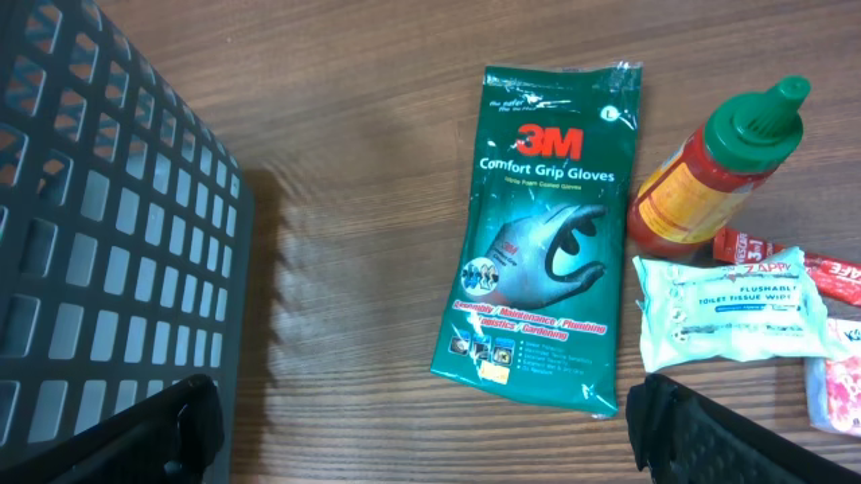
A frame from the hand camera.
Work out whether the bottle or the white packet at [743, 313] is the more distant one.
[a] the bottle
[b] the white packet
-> b
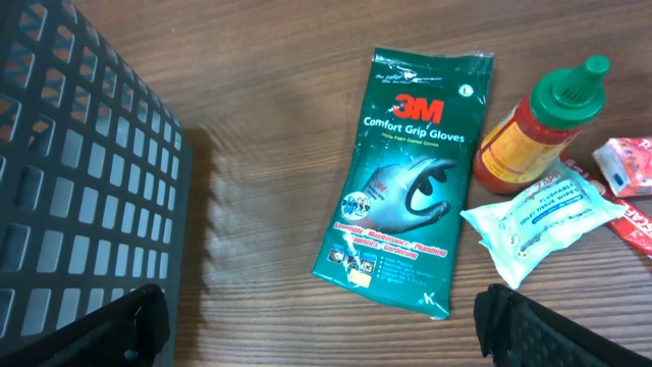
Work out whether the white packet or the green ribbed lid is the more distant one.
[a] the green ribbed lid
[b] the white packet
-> b
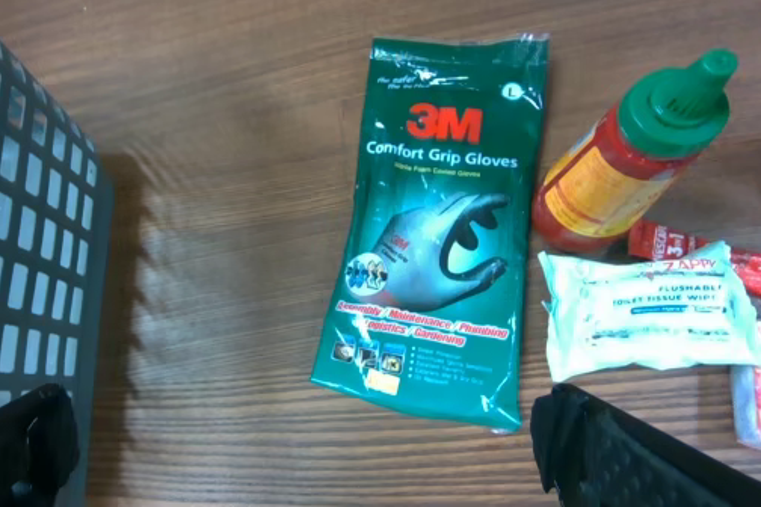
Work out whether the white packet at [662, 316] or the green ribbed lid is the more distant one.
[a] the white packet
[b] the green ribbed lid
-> a
